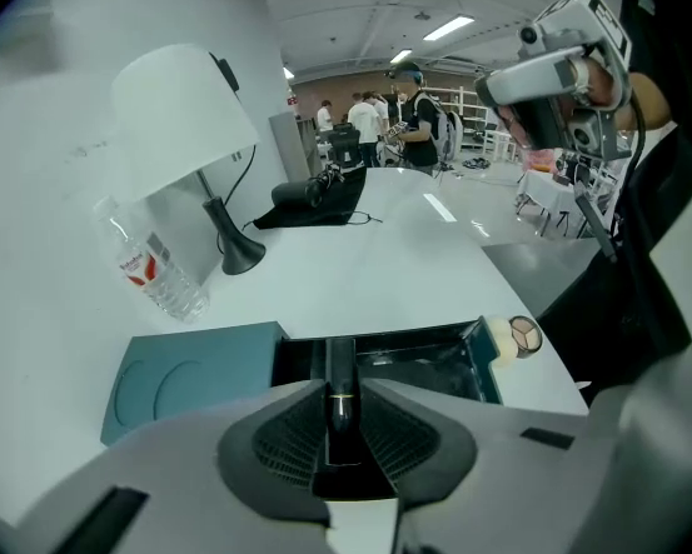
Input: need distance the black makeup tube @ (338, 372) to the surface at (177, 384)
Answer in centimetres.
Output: I'd say 16.1 cm.
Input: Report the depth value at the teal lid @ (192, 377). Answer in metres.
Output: Approximately 0.129 m.
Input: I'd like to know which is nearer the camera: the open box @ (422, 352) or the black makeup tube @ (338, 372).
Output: I'd say the black makeup tube.
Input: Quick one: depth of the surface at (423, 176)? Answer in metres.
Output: It's about 0.557 m away.
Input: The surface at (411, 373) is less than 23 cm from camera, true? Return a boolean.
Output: True
